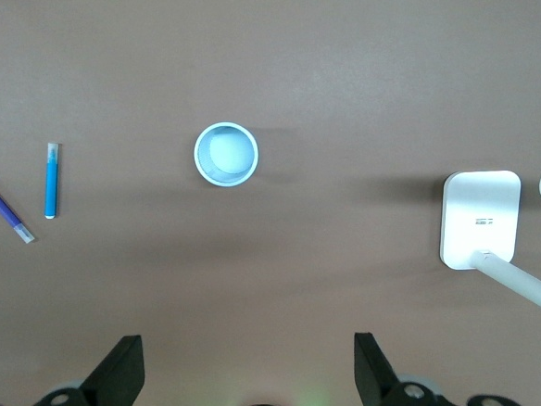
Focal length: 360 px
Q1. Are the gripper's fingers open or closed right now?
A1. Open

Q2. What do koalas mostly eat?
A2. Koalas mostly eat eucalyptus leaves.

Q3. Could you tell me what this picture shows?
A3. A view from above of a plain brownish-grey surface with a pale blue round container, two pens or markers and a white rounded device, with black gripper fingers at the bottom edge.

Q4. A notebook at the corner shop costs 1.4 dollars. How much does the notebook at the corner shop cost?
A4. The notebook costs 1.4 dollars.

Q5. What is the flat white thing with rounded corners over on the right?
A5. A white device or base with an arm

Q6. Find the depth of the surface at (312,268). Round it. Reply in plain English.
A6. Depth: 0.64m.

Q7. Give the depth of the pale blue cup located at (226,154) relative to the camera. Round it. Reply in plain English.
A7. The depth is 0.60m.

